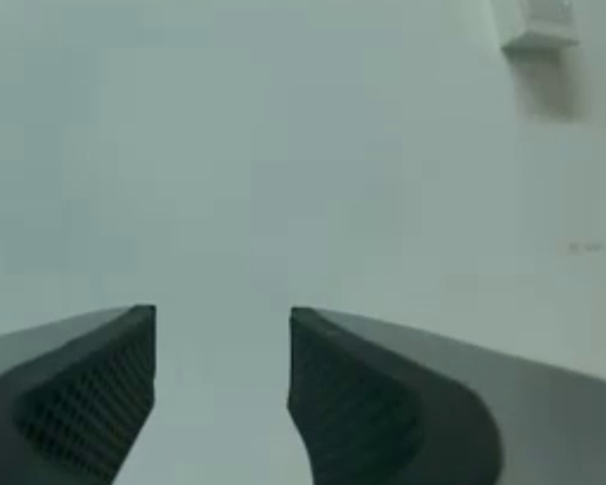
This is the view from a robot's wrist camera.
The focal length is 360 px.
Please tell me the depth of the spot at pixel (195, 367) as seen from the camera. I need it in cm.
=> 33.8 cm
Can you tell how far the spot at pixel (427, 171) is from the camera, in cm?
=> 34.1 cm
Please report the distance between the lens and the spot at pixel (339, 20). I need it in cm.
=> 30.2 cm
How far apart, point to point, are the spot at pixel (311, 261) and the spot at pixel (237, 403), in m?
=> 0.155 m
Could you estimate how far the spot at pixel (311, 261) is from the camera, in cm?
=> 33.7 cm
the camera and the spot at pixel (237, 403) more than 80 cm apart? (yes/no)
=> No
